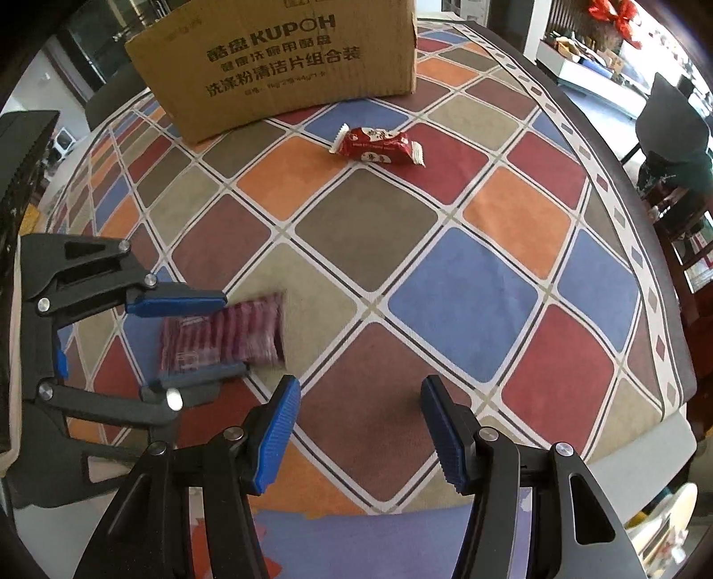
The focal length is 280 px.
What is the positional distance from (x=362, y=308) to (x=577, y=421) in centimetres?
14.0

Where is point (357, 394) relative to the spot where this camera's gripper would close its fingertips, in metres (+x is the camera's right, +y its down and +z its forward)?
(-0.003, 0.006, 0.001)

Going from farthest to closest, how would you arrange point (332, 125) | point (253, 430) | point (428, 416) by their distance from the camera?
1. point (332, 125)
2. point (428, 416)
3. point (253, 430)

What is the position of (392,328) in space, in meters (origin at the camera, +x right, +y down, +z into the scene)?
(0.016, 0.011, 0.140)

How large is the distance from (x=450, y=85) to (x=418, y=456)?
0.32 m

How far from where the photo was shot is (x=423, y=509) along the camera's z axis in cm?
10.5

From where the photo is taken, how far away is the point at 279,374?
13.8 centimetres

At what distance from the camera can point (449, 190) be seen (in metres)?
0.16

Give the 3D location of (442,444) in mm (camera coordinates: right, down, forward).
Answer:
(28, 47, 83)

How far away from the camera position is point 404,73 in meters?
0.17

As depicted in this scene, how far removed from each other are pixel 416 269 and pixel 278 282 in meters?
0.08

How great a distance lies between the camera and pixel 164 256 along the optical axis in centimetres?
17.3

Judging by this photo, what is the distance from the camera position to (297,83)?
17.1 cm

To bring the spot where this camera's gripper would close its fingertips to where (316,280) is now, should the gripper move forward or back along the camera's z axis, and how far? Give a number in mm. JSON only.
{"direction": "forward", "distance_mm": 23}

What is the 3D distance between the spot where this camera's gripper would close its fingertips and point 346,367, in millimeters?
12

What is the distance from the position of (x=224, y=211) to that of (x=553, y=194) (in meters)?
0.24

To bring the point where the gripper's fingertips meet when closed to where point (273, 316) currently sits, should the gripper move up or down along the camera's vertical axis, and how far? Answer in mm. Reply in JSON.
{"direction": "up", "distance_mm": 31}

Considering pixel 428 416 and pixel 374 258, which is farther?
pixel 374 258

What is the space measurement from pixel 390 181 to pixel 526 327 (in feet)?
0.40

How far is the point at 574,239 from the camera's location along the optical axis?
14.2cm

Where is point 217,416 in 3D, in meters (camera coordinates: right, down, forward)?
(-0.083, 0.063, 0.134)

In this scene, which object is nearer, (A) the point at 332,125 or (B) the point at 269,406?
(B) the point at 269,406

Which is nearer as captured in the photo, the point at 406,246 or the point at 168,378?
the point at 168,378

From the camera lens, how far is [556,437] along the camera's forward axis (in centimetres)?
10.7

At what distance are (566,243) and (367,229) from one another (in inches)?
5.29

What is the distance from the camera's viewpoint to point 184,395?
101 mm

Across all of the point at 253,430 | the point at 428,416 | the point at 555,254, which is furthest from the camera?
the point at 555,254
